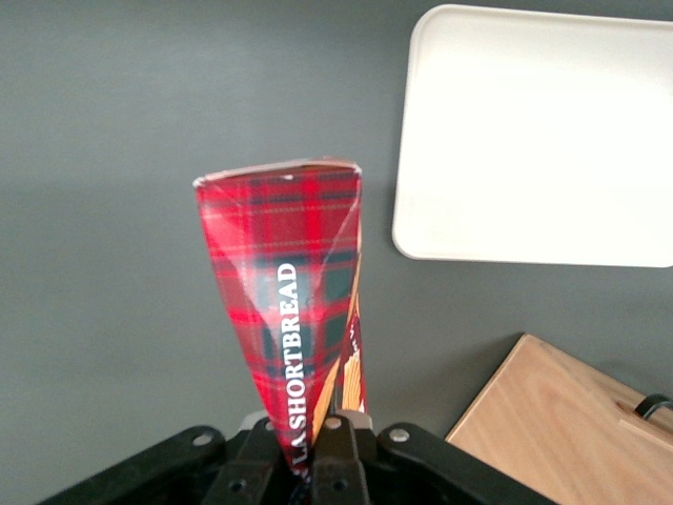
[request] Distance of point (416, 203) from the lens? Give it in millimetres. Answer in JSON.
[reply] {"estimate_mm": 475}
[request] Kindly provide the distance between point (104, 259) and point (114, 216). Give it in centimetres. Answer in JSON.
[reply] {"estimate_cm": 5.6}
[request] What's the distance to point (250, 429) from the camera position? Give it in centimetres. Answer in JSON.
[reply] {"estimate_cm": 12.1}
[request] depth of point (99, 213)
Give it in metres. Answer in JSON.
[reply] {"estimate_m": 0.461}
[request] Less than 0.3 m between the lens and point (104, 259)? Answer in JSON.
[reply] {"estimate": false}
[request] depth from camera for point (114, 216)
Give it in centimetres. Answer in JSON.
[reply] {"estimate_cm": 46.4}
